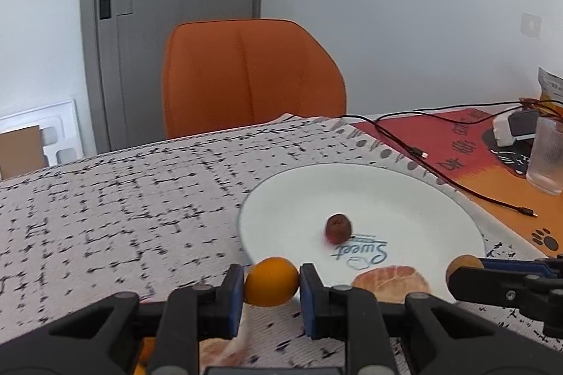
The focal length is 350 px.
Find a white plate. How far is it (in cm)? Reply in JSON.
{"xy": [404, 222], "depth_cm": 32.6}
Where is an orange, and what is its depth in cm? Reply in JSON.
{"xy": [272, 279], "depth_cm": 13.7}
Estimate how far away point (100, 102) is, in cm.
146.2
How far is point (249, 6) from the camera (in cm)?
162.3
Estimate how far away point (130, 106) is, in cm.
155.0
